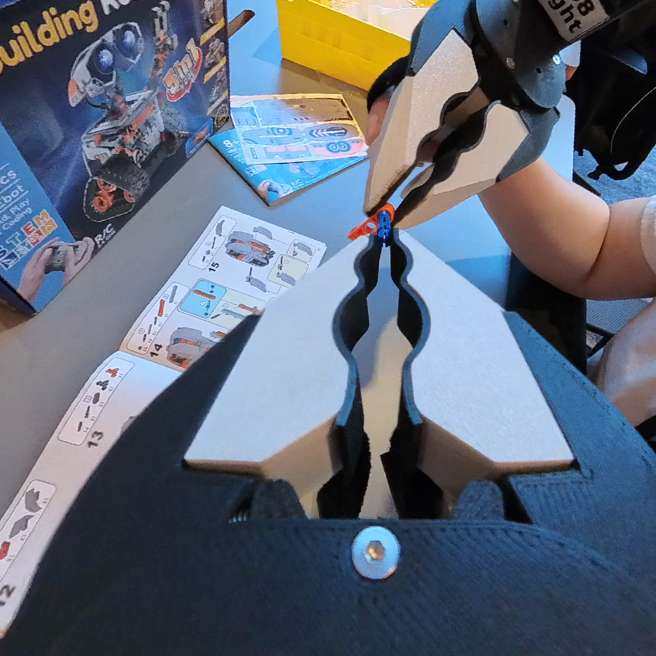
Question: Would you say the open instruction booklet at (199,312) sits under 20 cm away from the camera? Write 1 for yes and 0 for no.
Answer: 0

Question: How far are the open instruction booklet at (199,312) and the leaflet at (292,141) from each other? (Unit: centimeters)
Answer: I get 26.4 cm.

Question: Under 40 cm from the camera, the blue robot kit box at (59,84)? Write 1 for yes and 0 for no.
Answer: 1

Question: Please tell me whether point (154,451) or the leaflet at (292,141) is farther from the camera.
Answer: The leaflet at (292,141), I'd say.

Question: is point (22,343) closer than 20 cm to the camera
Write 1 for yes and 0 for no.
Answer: 0

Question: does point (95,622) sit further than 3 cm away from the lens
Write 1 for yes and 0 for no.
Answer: 1

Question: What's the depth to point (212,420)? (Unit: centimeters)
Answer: Estimated at 7.8 cm.

